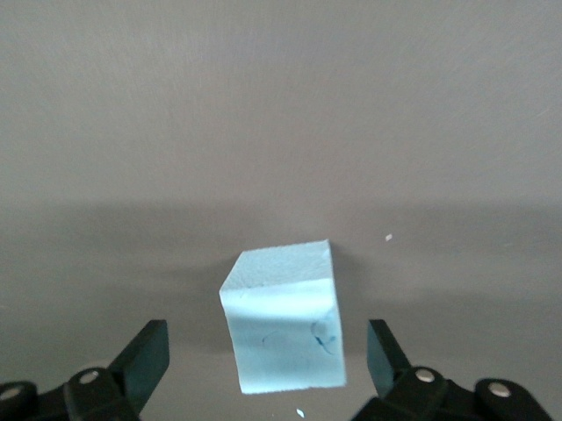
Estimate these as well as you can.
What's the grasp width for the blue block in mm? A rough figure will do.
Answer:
approx. 56 millimetres
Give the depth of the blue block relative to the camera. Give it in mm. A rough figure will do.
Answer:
approx. 169 millimetres
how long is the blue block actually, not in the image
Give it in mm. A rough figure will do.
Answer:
approx. 85 millimetres
